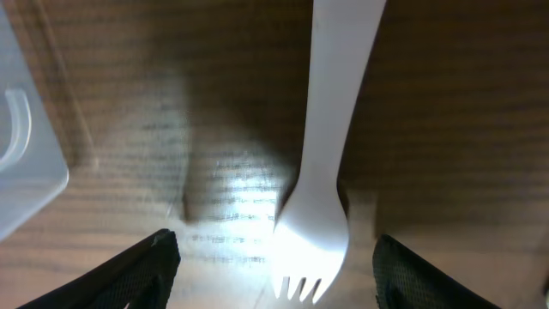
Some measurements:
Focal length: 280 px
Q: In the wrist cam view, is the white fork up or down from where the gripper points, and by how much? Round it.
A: 1 cm up
